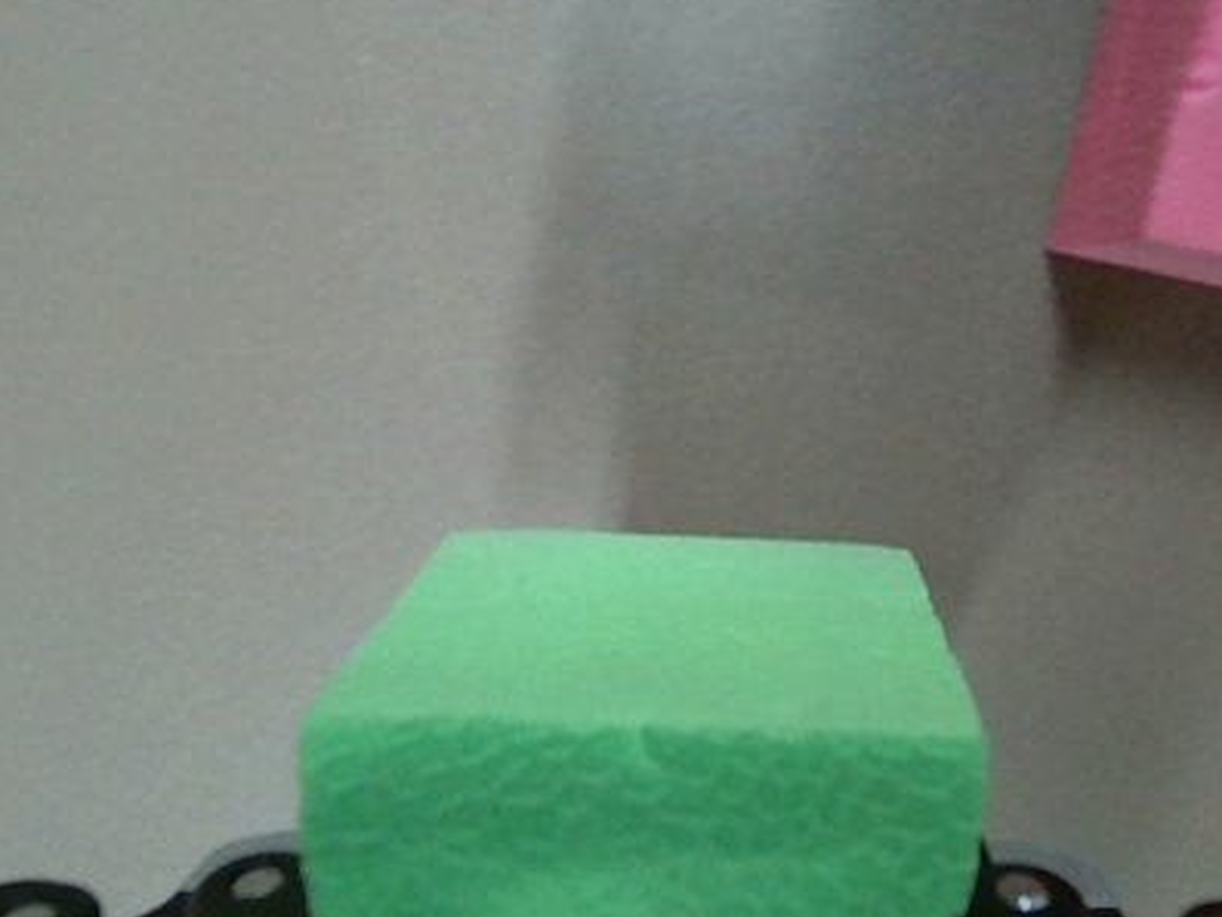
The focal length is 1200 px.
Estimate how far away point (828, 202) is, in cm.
20.6
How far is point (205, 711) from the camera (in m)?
0.219
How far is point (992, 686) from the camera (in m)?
0.210
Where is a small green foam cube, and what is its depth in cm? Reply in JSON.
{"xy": [643, 788], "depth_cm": 9.9}
